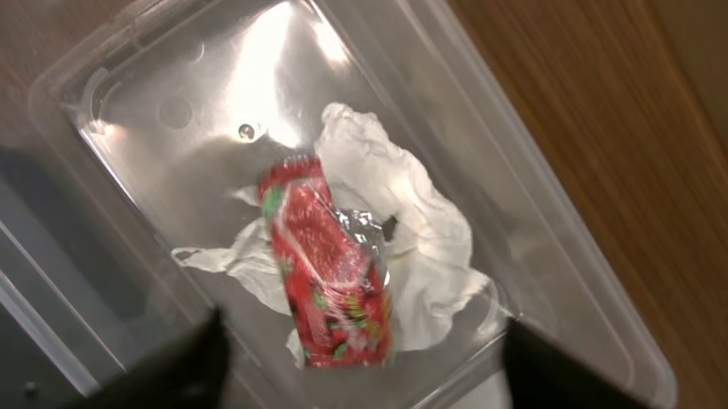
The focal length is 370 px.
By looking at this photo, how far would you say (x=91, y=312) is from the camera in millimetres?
229

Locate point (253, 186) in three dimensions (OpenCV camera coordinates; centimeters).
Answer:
(-6.9, -1.2, 23.3)

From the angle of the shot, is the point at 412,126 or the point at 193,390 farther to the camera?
the point at 412,126

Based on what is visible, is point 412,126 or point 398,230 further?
point 412,126

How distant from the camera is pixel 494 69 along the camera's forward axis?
0.249m

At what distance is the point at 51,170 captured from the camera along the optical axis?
0.222 metres

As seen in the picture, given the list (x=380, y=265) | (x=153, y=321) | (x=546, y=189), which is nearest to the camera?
(x=380, y=265)

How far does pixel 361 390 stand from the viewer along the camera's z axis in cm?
24.6

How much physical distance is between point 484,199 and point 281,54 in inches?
6.39

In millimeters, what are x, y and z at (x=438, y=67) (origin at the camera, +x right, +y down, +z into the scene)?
(49, -90, 244)

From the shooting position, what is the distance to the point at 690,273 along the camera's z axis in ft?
0.897

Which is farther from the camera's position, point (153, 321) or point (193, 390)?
point (153, 321)

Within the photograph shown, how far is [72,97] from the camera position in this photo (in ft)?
0.723

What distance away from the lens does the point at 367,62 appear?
0.238 meters

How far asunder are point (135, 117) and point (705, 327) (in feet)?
1.398

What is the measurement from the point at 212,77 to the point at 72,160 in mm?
98

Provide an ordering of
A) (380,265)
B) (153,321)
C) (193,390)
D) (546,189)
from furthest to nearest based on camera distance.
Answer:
1. (546,189)
2. (153,321)
3. (380,265)
4. (193,390)

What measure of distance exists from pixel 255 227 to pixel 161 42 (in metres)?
0.126

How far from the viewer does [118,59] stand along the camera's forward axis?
222mm

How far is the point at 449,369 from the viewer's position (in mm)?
250

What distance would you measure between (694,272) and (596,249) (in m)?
0.083

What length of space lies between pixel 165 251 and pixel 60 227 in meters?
0.064

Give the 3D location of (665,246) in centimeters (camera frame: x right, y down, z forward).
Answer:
(22.2, 3.1, 27.0)
